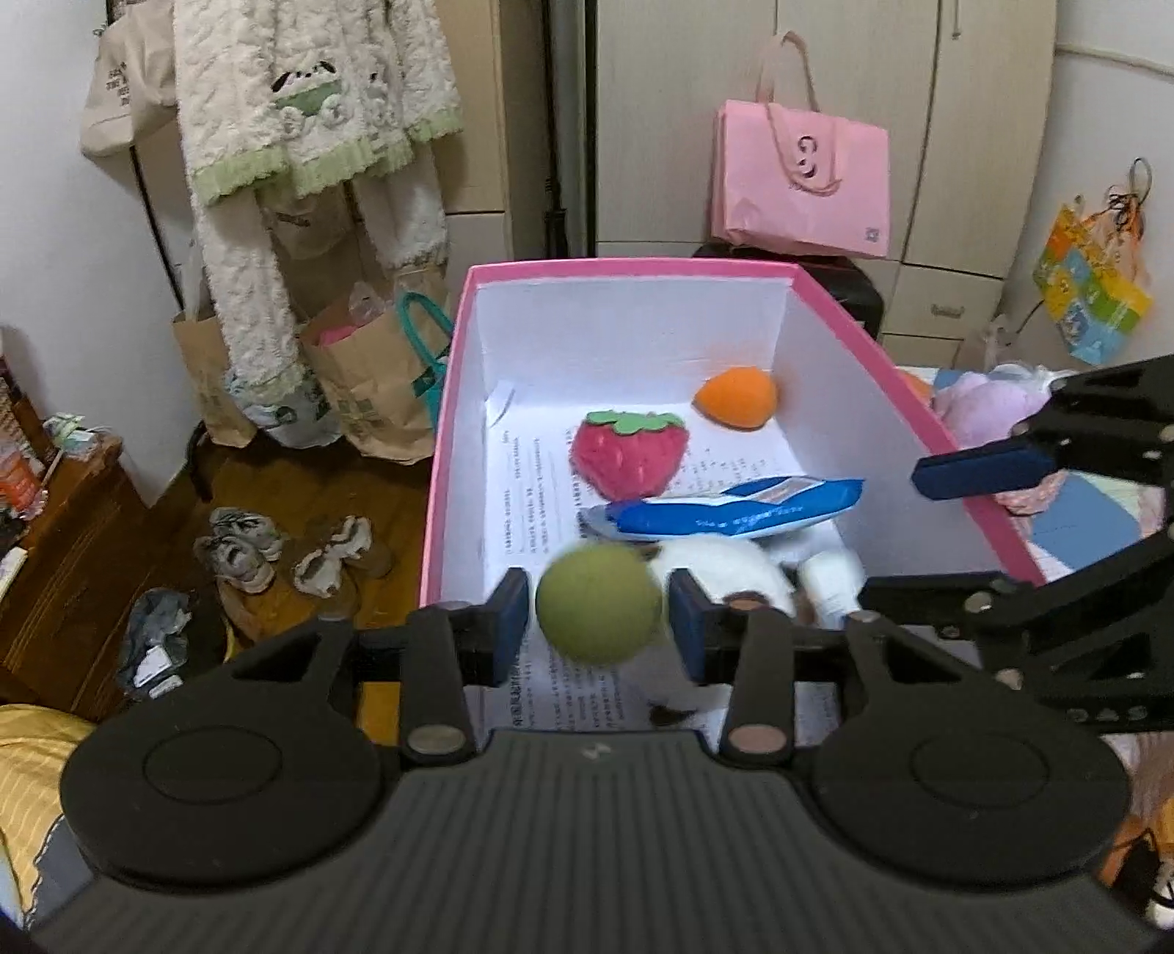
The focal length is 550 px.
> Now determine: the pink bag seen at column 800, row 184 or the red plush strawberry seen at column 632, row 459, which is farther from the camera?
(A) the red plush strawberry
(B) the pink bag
B
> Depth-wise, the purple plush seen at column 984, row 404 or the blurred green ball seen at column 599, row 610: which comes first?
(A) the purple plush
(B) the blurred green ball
B
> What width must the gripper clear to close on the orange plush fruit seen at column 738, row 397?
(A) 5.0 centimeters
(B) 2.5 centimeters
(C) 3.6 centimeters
A
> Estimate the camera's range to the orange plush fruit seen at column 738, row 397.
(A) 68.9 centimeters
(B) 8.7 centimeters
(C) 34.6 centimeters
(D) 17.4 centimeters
C
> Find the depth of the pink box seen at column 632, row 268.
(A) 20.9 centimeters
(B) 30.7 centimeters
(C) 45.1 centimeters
B
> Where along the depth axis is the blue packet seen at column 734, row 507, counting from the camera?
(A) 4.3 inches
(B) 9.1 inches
B
